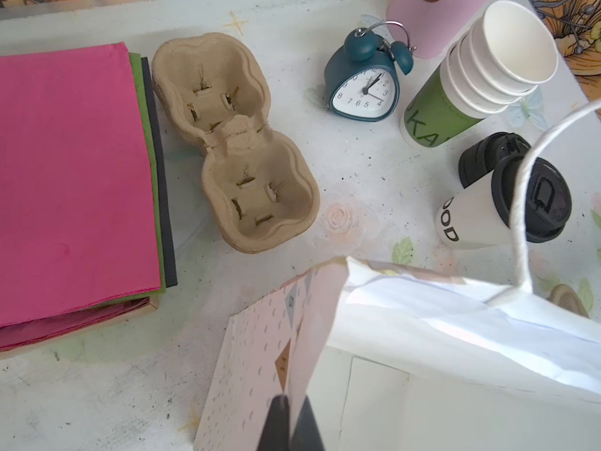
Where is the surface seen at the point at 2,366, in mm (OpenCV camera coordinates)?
(-247, 109, 266)

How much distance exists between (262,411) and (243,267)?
0.241 metres

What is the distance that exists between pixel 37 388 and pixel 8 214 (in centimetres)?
13.7

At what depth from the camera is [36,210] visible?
0.256 m

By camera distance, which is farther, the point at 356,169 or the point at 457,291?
the point at 356,169

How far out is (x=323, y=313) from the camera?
9.1 cm

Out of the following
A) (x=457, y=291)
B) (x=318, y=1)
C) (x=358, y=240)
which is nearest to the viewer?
(x=457, y=291)

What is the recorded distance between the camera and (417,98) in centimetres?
42.1

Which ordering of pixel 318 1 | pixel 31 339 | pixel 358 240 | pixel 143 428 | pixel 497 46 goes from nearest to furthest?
1. pixel 31 339
2. pixel 143 428
3. pixel 497 46
4. pixel 358 240
5. pixel 318 1

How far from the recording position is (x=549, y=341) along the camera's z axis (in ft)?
0.408

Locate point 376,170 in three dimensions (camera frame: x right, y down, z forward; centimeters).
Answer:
(9.8, -6.8, 43.2)

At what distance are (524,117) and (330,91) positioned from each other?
1.195ft

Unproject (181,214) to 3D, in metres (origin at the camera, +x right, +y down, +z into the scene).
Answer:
(-0.125, -0.011, 0.342)

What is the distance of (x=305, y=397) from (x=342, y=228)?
317 mm

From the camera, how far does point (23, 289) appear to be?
243 mm

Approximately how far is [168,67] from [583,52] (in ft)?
2.592

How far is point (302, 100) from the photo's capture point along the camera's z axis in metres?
0.425

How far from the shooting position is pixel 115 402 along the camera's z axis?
28.3 centimetres

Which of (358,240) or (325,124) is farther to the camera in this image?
(325,124)

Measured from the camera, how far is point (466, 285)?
9.6 cm

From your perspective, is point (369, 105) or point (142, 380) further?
point (369, 105)

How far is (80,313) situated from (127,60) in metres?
0.198

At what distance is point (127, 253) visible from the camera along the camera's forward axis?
10.02 inches
